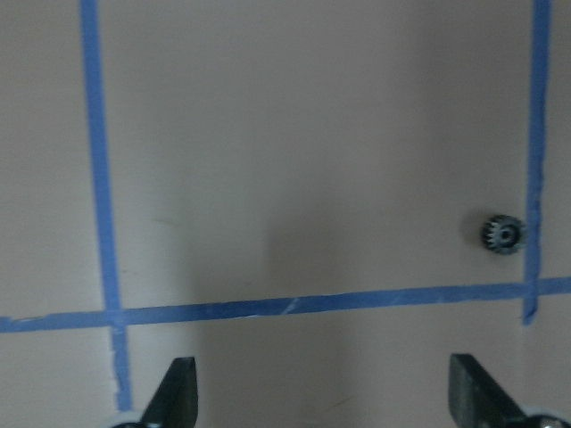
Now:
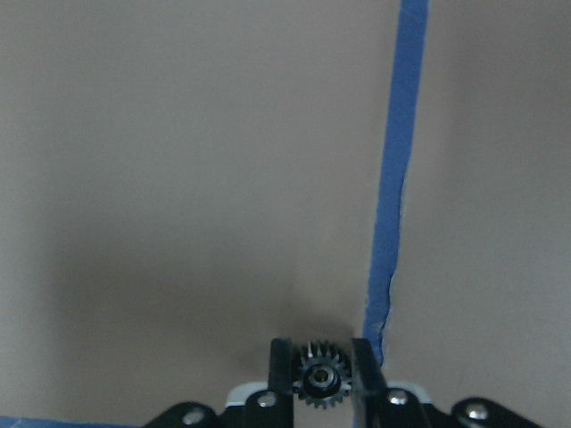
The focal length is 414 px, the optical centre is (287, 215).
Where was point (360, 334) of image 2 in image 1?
[523, 204]
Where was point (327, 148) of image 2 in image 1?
[488, 81]
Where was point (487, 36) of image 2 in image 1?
out of view
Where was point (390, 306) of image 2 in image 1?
[541, 182]
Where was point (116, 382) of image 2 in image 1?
[361, 262]
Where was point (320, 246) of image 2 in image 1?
[490, 148]
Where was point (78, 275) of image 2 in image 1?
[331, 191]
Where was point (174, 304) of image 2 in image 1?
[396, 202]
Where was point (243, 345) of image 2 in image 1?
[444, 224]
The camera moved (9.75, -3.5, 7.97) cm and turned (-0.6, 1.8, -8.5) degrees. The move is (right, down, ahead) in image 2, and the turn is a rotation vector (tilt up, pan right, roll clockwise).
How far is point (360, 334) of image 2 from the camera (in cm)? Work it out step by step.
Match in image 1: (523, 204)
Lens distortion: small
Corrected for the turn = (523, 204) rotated by (0.6, -1.8, 8.5) degrees = (505, 233)
Disparity in x = 505 - 360 = 145 px
Pixels from centre = 505 - 287 = 218 px
Depth = (focal length · move right - pixels from centre · move ahead) / disparity = (414 · 9.75 - 218 · 7.97) / 145 = (4036.5 - 1737.46) / 145 = 2299.04 / 145 = 15.9 cm
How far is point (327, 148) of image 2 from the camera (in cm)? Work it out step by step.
Match in image 1: (488, 81)
Lens distortion: small
Corrected for the turn = (488, 81) rotated by (0.6, -1.8, 8.5) degrees = (490, 108)
Disparity in x = 490 - 327 = 163 px
Pixels from centre = 490 - 287 = 203 px
Depth = (focal length · move right - pixels from centre · move ahead) / disparity = (414 · 9.75 - 203 · 7.97) / 163 = (4036.5 - 1617.91) / 163 = 2418.59 / 163 = 14.8 cm
